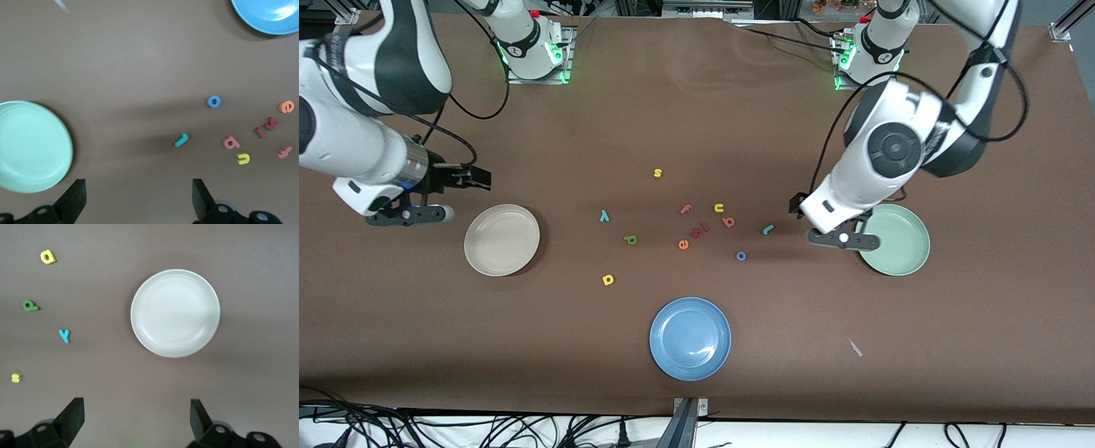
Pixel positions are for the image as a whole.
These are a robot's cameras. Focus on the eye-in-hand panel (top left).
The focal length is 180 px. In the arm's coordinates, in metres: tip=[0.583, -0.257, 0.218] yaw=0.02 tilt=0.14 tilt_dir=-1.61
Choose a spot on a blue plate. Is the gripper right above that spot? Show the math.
Blue plate: at (271, 16)
Spot straight below the gripper: (146, 120)
Error right in the picture ≈ 0.240 m
Error up in the picture ≈ 0.196 m
Picture right, in the arm's axes = (cos(yaw), sin(yaw)) = (cos(0.02), sin(0.02)) = (1.000, 0.020)
Picture up, in the arm's axes = (-sin(yaw), cos(yaw)) = (-0.020, 1.000)
Move = error right × picture right + error up × picture up = 0.240 × (1.000, 0.020) + 0.196 × (-0.020, 1.000) = (0.236, 0.201) m
New position = tip + move = (0.583, -0.257) + (0.236, 0.201) = (0.819, -0.056) m
Length of the move = √(0.236² + 0.201²) = 0.310 m
Lined up (within 0.02 m)? 0.310 ≥ 0.02, so no
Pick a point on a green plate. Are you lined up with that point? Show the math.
Green plate: at (32, 147)
Spot straight below the gripper: (146, 120)
Error right in the picture ≈ -0.246 m
Error up in the picture ≈ -0.054 m
Picture right, in the arm's axes = (cos(yaw), sin(yaw)) = (cos(0.02), sin(0.02)) = (1.000, 0.020)
Picture up, in the arm's axes = (-sin(yaw), cos(yaw)) = (-0.020, 1.000)
Move = error right × picture right + error up × picture up = -0.246 × (1.000, 0.020) + (-0.054) × (-0.020, 1.000) = (-0.245, -0.059) m
New position = tip + move = (0.583, -0.257) + (-0.245, -0.059) = (0.338, -0.316) m
Length of the move = √((-0.245)² + (-0.059)²) = 0.252 m
Lined up (within 0.02 m)? 0.252 ≥ 0.02, so no
